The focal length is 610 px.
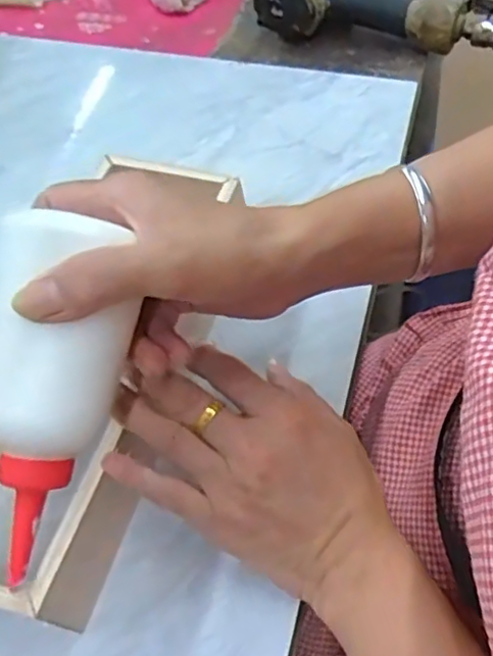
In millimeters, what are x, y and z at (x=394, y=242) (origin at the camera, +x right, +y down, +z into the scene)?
(75, -43, 301)

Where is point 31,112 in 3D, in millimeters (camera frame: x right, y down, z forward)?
(-190, -195, 587)

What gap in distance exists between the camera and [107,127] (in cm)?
55.5

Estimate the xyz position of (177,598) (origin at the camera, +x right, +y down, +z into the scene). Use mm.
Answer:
(-35, 143, 337)

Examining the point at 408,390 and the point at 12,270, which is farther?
the point at 408,390

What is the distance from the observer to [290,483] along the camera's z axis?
307 mm

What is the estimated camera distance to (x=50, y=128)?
0.569 metres

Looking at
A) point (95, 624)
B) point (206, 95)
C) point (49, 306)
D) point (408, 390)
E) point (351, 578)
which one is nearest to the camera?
point (49, 306)

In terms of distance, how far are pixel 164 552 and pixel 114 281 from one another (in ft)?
0.570

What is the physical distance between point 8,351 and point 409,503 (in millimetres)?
230

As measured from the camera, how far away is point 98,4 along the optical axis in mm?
708

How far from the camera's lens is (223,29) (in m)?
0.648

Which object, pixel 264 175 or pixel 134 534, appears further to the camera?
pixel 264 175

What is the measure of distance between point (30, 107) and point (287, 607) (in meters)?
0.487

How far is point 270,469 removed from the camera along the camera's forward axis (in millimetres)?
307

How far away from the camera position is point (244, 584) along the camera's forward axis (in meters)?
0.332

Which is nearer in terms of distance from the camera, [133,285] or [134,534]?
[133,285]

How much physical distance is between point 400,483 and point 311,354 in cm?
10.2

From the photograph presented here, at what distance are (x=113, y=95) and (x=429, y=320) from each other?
1.138 ft

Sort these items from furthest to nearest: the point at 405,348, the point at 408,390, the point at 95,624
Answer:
the point at 405,348
the point at 408,390
the point at 95,624

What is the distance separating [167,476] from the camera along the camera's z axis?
1.038ft

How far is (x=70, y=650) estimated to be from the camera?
33.1cm
